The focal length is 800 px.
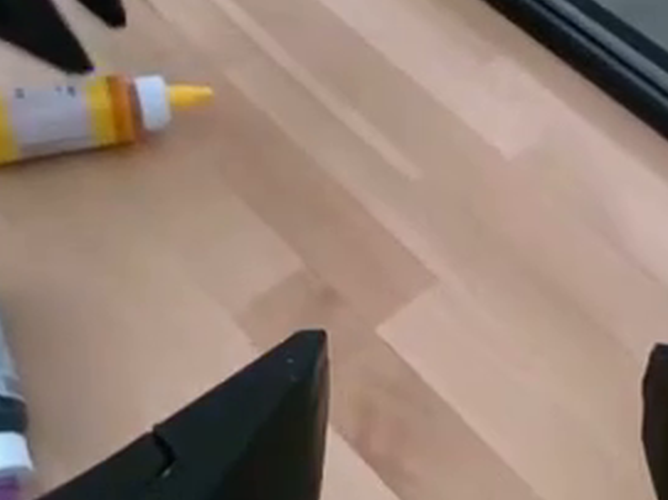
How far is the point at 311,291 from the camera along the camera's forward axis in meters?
0.390

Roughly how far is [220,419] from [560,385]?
321mm

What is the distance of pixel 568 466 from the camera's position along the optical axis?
349mm

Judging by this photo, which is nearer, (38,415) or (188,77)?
(38,415)

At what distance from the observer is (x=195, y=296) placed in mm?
382

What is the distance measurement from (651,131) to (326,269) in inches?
9.30

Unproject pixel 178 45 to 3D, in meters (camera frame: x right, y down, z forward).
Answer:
(-0.090, -0.121, 0.481)

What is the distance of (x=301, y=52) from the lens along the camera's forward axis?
1.604ft

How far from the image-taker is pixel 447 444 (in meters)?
0.350

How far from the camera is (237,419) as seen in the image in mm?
79

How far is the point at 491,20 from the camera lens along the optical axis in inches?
20.91

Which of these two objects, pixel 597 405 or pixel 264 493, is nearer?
pixel 264 493

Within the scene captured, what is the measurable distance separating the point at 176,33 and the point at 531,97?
0.219 m

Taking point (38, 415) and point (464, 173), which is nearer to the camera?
point (38, 415)

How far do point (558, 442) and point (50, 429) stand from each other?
21.6 cm

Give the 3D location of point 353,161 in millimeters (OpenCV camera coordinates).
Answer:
(12, -49, 442)

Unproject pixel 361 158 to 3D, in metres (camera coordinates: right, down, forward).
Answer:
(0.016, -0.051, 0.444)

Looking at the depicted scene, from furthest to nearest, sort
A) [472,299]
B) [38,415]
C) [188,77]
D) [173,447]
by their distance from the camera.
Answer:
[188,77] > [472,299] > [38,415] > [173,447]

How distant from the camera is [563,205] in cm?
44.0

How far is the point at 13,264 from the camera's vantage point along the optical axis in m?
0.382

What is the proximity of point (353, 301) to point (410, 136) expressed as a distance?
0.389ft

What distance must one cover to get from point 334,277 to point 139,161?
12.0 cm

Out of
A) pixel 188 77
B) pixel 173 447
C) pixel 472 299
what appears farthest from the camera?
pixel 188 77
